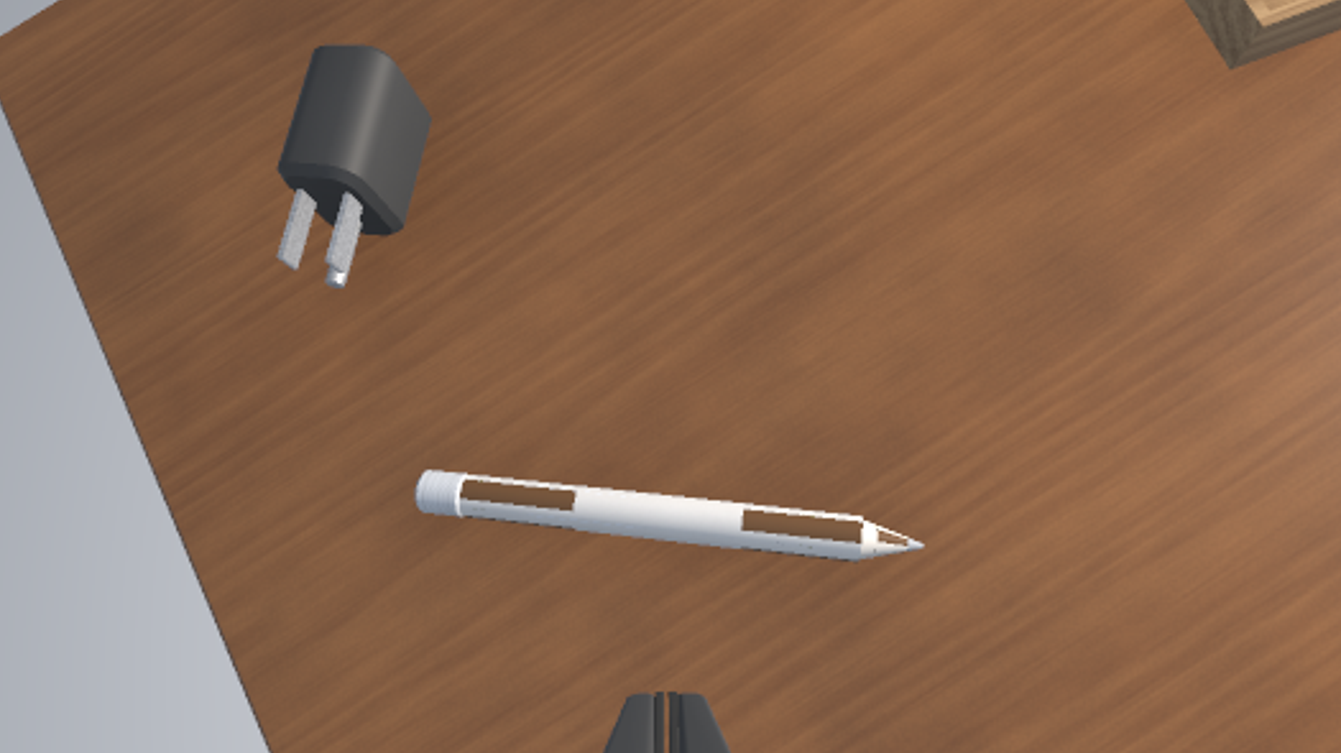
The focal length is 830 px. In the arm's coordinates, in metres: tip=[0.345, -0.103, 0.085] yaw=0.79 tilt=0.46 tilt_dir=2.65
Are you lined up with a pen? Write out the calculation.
Pen: at (657, 516)
Where the gripper would land: (700, 690)
Offset right in the picture ~ -0.008 m
Offset up in the picture ~ 0.036 m
Picture right, in the arm's axes = (cos(yaw), sin(yaw)) = (cos(0.79), sin(0.79)) = (0.704, 0.710)
Picture up, in the arm's axes = (-sin(yaw), cos(yaw)) = (-0.710, 0.704)
Move = offset right * picture right + offset up * picture up = -0.008 * (0.704, 0.710) + 0.036 * (-0.710, 0.704) = (-0.031, 0.020) m
New position = tip + move = (0.345, -0.103) + (-0.031, 0.020) = (0.314, -0.083) m
Distance to move = sqrt((-0.031)**2 + 0.020**2) = 0.037 m
Lined up (within 0.02 m)? 0.037 >= 0.02, so no
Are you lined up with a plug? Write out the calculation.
Plug: at (351, 151)
Where the gripper would land: (700, 690)
Offset right in the picture ~ -0.077 m
Offset up in the picture ~ 0.123 m
Picture right, in the arm's axes = (cos(yaw), sin(yaw)) = (cos(0.79), sin(0.79)) = (0.704, 0.710)
Picture up, in the arm's axes = (-sin(yaw), cos(yaw)) = (-0.710, 0.704)
Move = offset right * picture right + offset up * picture up = -0.077 * (0.704, 0.710) + 0.123 * (-0.710, 0.704) = (-0.142, 0.032) m
New position = tip + move = (0.345, -0.103) + (-0.142, 0.032) = (0.203, -0.071) m
Distance to move = sqrt((-0.142)**2 + 0.032**2) = 0.146 m
Lined up (within 0.02 m)? 0.146 >= 0.02, so no
